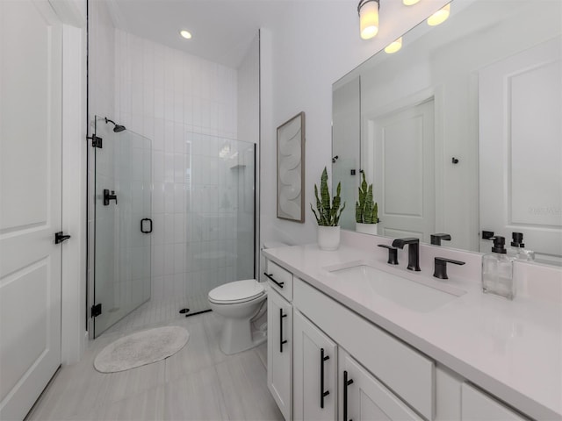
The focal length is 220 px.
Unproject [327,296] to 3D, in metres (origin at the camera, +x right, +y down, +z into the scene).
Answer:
(0.16, 0.30, 0.77)

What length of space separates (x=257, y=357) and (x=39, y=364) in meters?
1.28

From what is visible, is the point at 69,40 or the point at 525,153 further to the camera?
the point at 69,40

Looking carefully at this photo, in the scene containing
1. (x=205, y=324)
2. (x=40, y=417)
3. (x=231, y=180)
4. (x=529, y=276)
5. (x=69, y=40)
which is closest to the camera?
(x=529, y=276)

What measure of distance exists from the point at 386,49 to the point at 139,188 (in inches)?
96.6

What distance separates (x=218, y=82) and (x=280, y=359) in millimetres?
3099

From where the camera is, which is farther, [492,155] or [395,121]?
[395,121]

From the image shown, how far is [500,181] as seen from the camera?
2.55 feet

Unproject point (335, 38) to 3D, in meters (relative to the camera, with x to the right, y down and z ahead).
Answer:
(0.37, -1.15, 1.49)

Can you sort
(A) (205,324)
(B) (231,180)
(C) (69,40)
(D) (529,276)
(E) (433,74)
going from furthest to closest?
(B) (231,180) → (A) (205,324) → (C) (69,40) → (E) (433,74) → (D) (529,276)

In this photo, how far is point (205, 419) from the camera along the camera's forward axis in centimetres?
117

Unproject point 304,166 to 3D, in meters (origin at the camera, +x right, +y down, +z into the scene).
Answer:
(0.19, -0.36, 1.80)

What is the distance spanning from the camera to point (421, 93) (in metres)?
1.03

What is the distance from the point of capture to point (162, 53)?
256 cm

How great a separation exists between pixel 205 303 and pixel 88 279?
1.12m

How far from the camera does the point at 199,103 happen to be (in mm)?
2779

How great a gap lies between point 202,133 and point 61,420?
8.31ft

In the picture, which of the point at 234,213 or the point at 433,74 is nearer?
the point at 433,74

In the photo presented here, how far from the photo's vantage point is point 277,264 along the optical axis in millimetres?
1134

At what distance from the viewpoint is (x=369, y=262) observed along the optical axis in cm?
108

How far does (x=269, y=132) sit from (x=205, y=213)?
1140mm

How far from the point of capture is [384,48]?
1.19 meters

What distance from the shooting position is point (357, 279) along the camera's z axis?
998mm
